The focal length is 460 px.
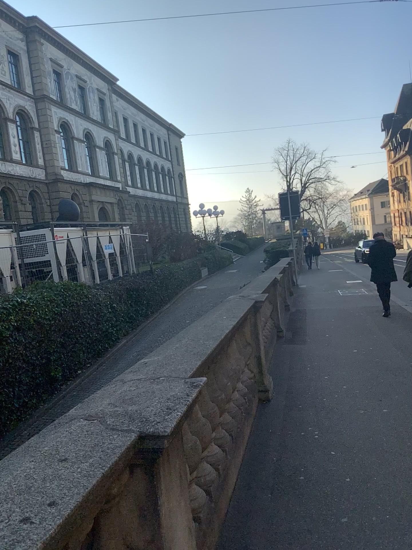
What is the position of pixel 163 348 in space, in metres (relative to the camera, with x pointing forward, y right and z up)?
(2.32, -0.21, -0.40)

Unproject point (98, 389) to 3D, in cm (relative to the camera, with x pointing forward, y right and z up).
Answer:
(181, -42, -48)

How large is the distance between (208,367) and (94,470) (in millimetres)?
1615

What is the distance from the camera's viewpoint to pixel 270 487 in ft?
9.61

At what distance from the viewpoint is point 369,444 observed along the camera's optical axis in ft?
11.3

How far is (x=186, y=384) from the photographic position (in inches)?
69.8

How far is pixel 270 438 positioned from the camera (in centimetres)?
369

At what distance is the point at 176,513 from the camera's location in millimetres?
1657

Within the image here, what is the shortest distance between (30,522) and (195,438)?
46.8 inches

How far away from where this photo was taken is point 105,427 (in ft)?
4.44

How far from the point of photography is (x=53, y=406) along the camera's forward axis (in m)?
1.68

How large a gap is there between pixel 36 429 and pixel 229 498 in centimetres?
181

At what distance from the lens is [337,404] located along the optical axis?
14.2ft

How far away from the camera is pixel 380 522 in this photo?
2.53m

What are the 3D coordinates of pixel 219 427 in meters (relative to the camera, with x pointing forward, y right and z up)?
(2.91, 0.09, -1.01)
